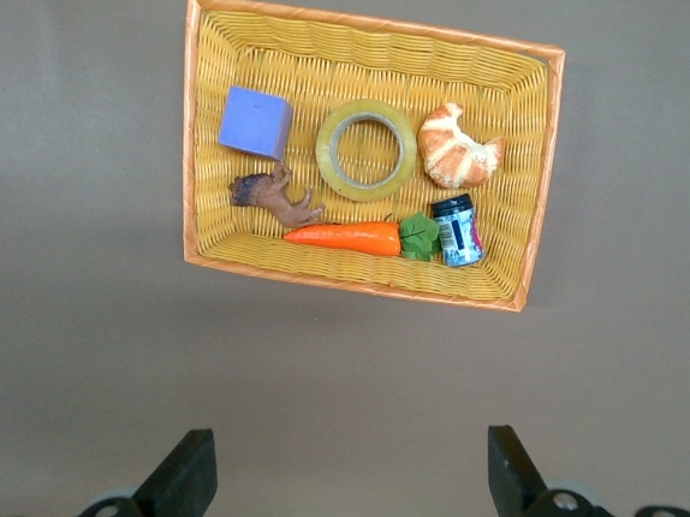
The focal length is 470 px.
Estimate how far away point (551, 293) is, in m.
0.588
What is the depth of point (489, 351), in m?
0.602
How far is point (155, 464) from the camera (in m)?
0.629
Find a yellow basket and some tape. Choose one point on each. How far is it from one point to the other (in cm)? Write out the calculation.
Yellow basket: at (525, 179), depth ≈ 52.9 cm
Tape: at (366, 152), depth ≈ 55.4 cm
Difference across the image ≈ 18.7 cm
Depth difference = 55.4 − 52.9 = 2.5 cm
Distance = √(difference across the image² + depth difference²) = √(18.7² + 2.5²) = 18.9 cm
